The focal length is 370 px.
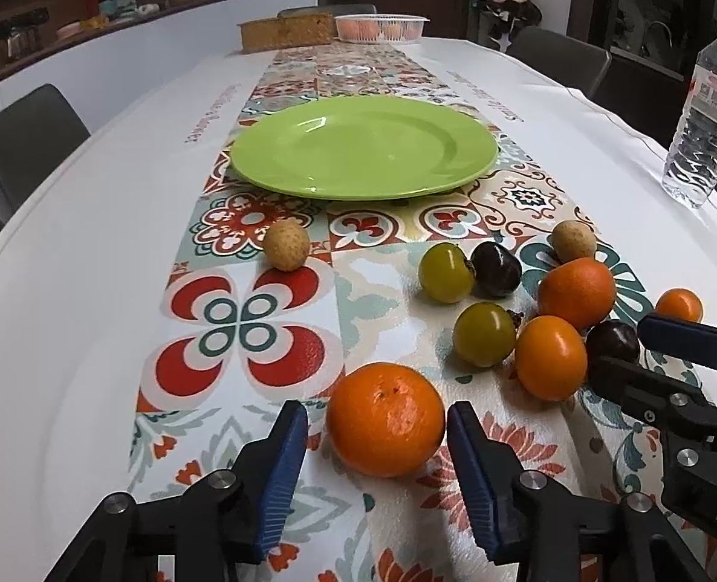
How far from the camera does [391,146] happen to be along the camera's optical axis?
0.986 ft

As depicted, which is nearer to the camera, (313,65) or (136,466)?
(136,466)

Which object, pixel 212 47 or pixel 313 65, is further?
pixel 212 47

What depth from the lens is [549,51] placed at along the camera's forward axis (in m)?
0.643

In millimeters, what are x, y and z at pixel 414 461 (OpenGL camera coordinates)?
(17, -54, -108)

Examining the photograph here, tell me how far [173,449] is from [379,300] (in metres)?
0.119

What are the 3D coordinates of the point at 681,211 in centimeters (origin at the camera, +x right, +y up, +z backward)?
(32.2, 8.7, -26.2)

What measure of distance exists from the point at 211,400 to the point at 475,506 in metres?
0.116

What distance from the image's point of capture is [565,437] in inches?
4.99

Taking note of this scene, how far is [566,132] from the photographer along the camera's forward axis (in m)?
0.372

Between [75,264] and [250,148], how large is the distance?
0.552 feet

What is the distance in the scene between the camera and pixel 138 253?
223mm

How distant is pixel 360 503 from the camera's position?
4.56 inches

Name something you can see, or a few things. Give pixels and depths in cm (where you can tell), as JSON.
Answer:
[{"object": "wooden box", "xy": [288, 32], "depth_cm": 82.0}, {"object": "pink basket", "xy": [381, 29], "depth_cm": 80.5}, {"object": "green plate", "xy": [363, 147], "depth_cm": 30.1}, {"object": "water bottle", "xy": [708, 116]}, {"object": "large orange", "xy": [386, 419], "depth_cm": 10.7}]

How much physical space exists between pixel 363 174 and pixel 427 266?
125 millimetres

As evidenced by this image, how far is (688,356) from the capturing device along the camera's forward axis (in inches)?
4.54

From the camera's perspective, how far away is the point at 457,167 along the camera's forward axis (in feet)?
0.830

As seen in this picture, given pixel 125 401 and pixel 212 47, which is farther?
pixel 212 47
